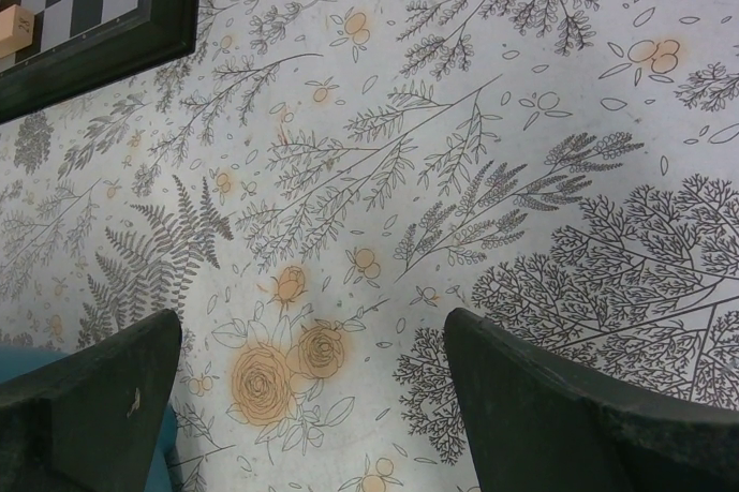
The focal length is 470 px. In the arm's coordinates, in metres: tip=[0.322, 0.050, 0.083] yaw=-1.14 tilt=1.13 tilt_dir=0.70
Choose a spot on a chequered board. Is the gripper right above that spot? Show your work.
Chequered board: at (58, 27)
Spot straight below the gripper: (399, 327)
Gap right in the picture ≈ -0.235 m
Gap up in the picture ≈ 0.222 m
Picture right, in the arm's axes = (cos(yaw), sin(yaw)) = (cos(-1.14), sin(-1.14)) = (0.418, -0.909)
Picture up, in the arm's axes = (-sin(yaw), cos(yaw)) = (0.909, 0.418)
Move = gap right × picture right + gap up × picture up = -0.235 × (0.418, -0.909) + 0.222 × (0.909, 0.418) = (0.104, 0.306) m
New position = tip + move = (0.322, 0.050) + (0.104, 0.306) = (0.426, 0.356) m
Length of the move = √(0.104² + 0.306²) = 0.323 m
Lined up (within 0.02 m)? 0.323 ≥ 0.02, so no
